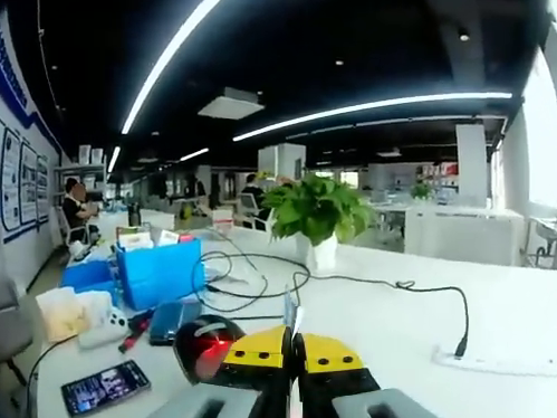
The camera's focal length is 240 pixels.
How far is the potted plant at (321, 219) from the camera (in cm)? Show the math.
Real size ≈ 25.8 cm
Endpoints: (283, 186), (345, 240)
Size in pixels = √((345 − 283)² + (240 − 186)²) = 82 px
Distance = focal length × real size / size in pixels = 240 × 25.8 / 82 = 75.5 cm
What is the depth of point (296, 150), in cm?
537.6
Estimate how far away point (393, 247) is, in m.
3.66
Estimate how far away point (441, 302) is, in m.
0.48
